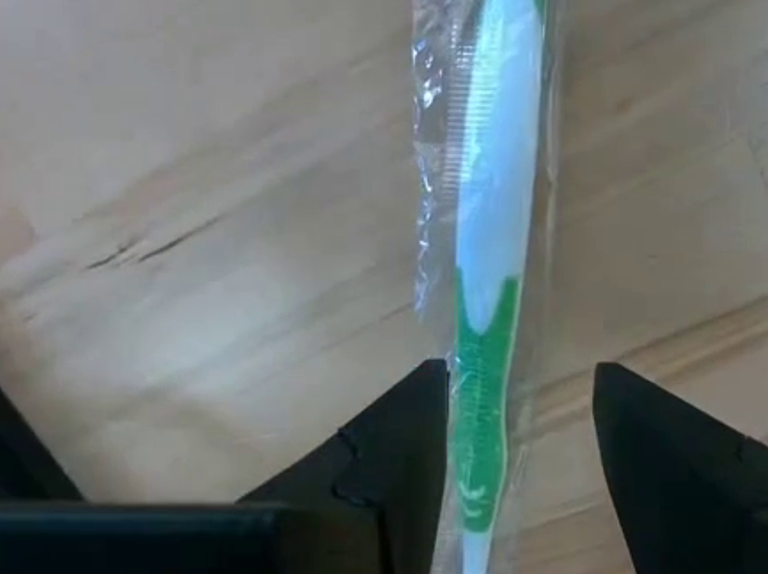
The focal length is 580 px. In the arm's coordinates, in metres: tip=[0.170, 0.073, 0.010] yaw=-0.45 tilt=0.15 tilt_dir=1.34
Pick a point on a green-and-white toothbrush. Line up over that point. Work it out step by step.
Green-and-white toothbrush: at (490, 309)
Spot straight below the gripper: (516, 383)
Gap right in the image: about -0.005 m
Gap up in the image: about 0.015 m
Image right, in the arm's axes = (cos(yaw), sin(yaw)) = (cos(-0.45), sin(-0.45)) = (0.900, -0.435)
Image up, in the arm's axes = (-sin(yaw), cos(yaw)) = (0.435, 0.900)
Move = gap right * image right + gap up * image up = -0.005 * (0.900, -0.435) + 0.015 * (0.435, 0.900) = (0.002, 0.016) m
New position = tip + move = (0.170, 0.073) + (0.002, 0.016) = (0.172, 0.089) m
Length of the move = sqrt(0.002^2 + 0.016^2) = 0.016 m
Lined up to begin with (within 0.02 m)? 0.016 < 0.02, so yes
